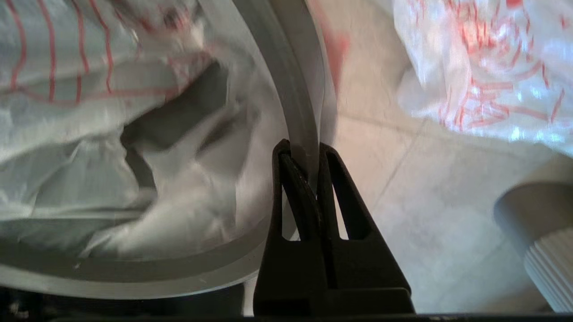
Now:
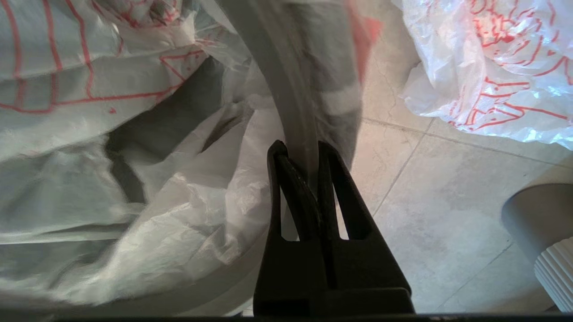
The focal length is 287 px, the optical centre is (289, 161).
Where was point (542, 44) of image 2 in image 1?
[521, 50]
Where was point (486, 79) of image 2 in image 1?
[471, 81]
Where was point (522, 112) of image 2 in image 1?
[507, 114]
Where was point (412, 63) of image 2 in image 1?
[404, 67]
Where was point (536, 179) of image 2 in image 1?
[526, 178]
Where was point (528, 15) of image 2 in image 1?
[507, 23]
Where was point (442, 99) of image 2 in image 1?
[432, 100]
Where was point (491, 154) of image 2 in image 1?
[483, 153]
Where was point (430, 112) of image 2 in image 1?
[421, 112]
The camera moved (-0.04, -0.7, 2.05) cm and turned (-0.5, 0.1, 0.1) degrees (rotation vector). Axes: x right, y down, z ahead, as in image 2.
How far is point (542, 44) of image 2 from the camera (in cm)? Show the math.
Same point in image 1: (521, 50)
Lens distortion: small
Corrected for the turn = (521, 50) rotated by (0.5, -0.1, -0.1) degrees = (521, 47)
Disparity in x = 521 - 542 = -21 px
Pixels from centre = 521 - 289 = 232 px
Depth = (focal length * move right - pixels from centre * move ahead) / disparity = (287 * (-0.04) - 232 * 2.05) / (-21) = (-11.48 - 475.6) / (-21) = -487.08 / (-21) = 23.2 cm
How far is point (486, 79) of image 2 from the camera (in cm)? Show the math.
Same point in image 1: (471, 81)
Lens distortion: small
Corrected for the turn = (471, 81) rotated by (0.5, -0.1, -0.1) degrees = (471, 78)
Disparity in x = 471 - 486 = -15 px
Pixels from centre = 471 - 289 = 182 px
Depth = (focal length * move right - pixels from centre * move ahead) / disparity = (287 * (-0.04) - 182 * 2.05) / (-15) = (-11.48 - 373.1) / (-15) = -384.58 / (-15) = 25.6 cm
